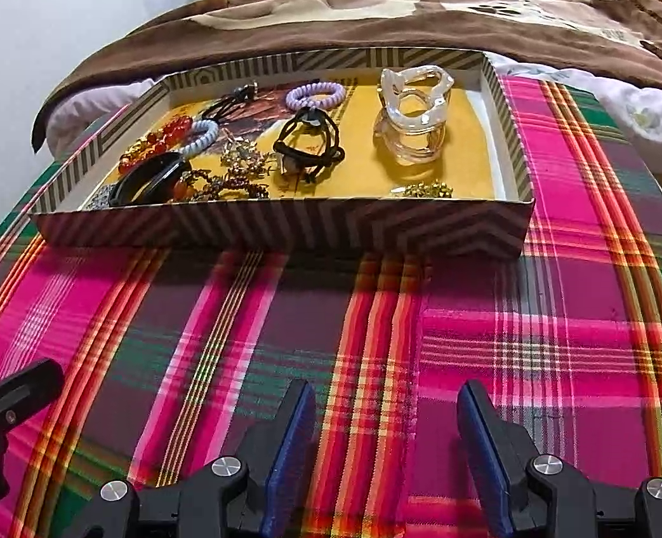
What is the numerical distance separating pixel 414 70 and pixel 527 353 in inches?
8.24

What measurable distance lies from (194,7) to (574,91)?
983 mm

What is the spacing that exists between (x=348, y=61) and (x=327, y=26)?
466 mm

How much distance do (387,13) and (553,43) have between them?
14.40 inches

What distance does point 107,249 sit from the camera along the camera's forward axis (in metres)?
0.228

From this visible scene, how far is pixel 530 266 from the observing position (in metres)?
0.168

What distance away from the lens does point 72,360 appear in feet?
0.564

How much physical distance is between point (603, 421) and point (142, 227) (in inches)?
9.47

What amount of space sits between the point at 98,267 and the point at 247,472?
7.84 inches

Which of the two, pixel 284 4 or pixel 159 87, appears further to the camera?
pixel 284 4

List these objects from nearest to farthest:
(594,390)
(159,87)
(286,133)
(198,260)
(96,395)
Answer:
(594,390) < (96,395) < (198,260) < (286,133) < (159,87)

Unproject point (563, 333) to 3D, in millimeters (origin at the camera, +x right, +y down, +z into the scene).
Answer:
(97, 26, 142)

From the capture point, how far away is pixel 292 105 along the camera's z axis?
0.974ft

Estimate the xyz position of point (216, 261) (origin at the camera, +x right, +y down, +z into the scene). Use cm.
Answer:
(-6.1, -0.4, 20.2)

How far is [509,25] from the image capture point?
0.666m

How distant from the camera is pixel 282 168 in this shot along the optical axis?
0.780 ft

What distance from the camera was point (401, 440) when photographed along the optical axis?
12.6 cm

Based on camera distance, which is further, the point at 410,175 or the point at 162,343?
the point at 410,175

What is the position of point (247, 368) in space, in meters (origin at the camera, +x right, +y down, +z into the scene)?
(-0.035, 0.040, 0.156)

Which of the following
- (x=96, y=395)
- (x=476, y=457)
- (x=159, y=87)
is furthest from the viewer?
(x=159, y=87)

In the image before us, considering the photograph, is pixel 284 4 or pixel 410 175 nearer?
pixel 410 175

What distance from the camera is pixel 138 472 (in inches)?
5.06

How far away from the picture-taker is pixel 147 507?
67 mm
